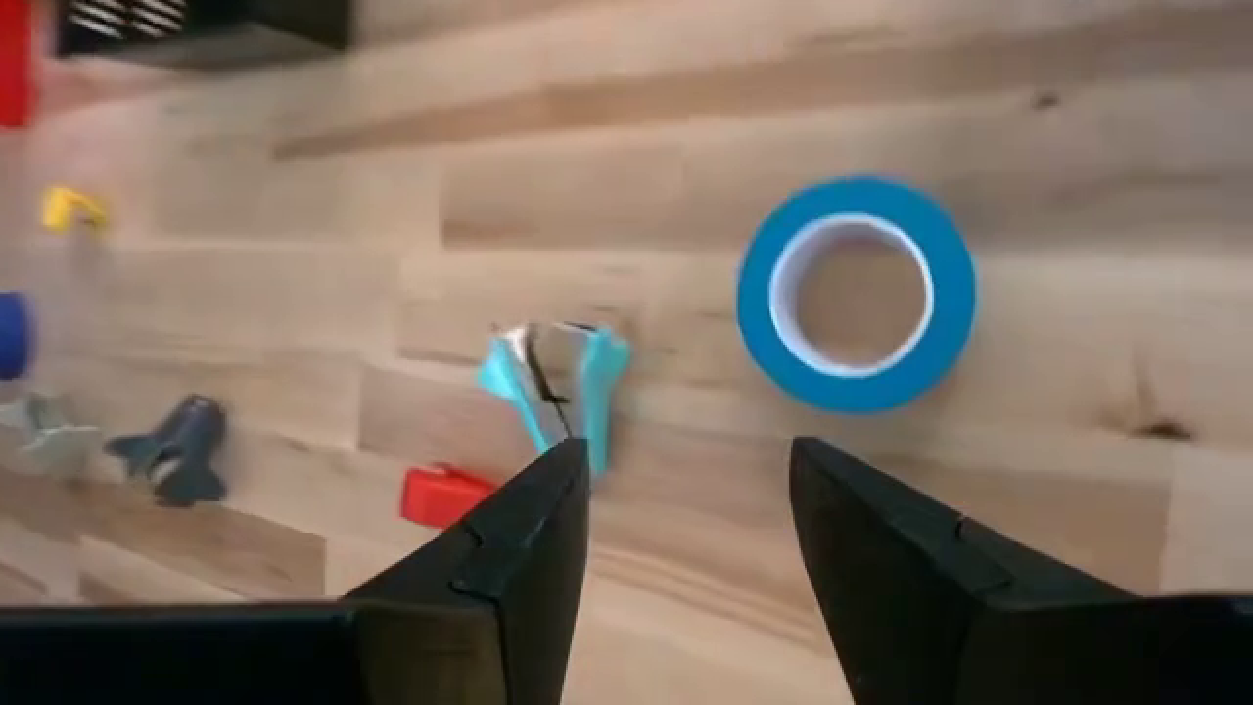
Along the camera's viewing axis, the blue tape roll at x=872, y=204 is 16 centimetres out.
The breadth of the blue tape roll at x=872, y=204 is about 6 centimetres.
